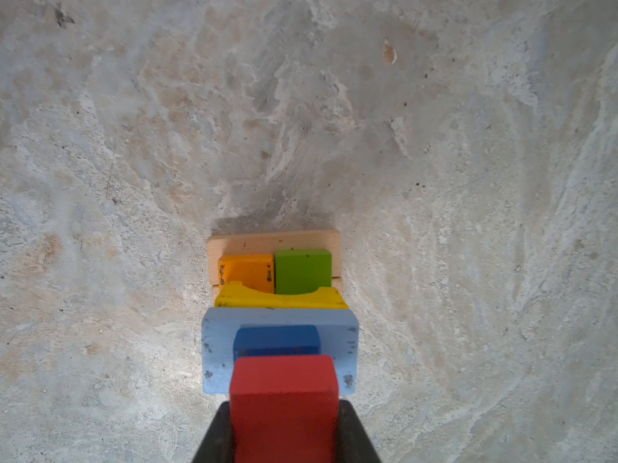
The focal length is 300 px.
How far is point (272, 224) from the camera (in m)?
0.182
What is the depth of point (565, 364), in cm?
20.9
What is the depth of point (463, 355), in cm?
20.3
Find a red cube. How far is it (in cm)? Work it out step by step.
Location: (286, 387)
Opposite edges: (231, 420), (337, 417)
Size in the image = sqrt((337 - 231)**2 + (420 - 417)**2) = 106 px
Physical size ~ 2.9 cm
Depth = focal length * physical size / size in the image = 300 * 2.9 / 106 = 8.2 cm
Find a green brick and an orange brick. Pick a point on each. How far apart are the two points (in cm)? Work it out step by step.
Green brick: pixel (304, 268), depth ~ 15.7 cm
Orange brick: pixel (250, 270), depth ~ 15.6 cm
Gap across the image ~ 2.8 cm
Depth gap = 15.7 - 15.6 = 0.1 cm
Distance = sqrt(gap across the image**2 + depth gap**2) = sqrt(2.8**2 + 0.1**2) = 2.8 cm
